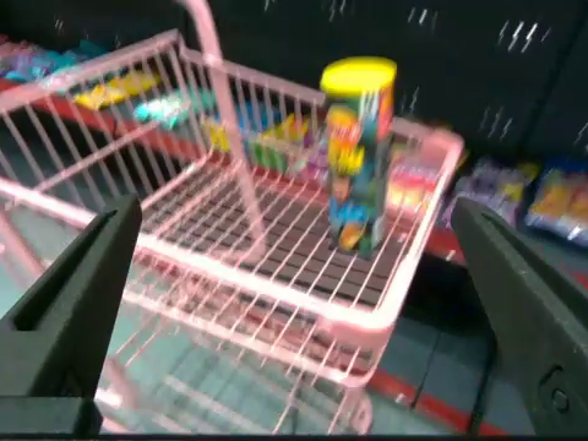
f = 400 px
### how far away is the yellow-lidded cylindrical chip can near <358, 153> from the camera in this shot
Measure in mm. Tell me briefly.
Looks like 415 mm.

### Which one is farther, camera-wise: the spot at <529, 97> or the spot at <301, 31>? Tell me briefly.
The spot at <301, 31>, by depth.

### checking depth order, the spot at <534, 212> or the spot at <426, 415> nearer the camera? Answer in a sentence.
Pretty sure it's the spot at <534, 212>.

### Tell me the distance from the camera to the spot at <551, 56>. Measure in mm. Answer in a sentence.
It's roughly 746 mm from the lens.

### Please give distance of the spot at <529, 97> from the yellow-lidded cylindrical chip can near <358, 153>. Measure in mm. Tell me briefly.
Around 569 mm, point to point.

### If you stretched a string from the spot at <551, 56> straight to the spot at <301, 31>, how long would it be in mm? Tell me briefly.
Straight line: 495 mm.

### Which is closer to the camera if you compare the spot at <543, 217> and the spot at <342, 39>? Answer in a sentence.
It looks like the spot at <543, 217> is nearer.

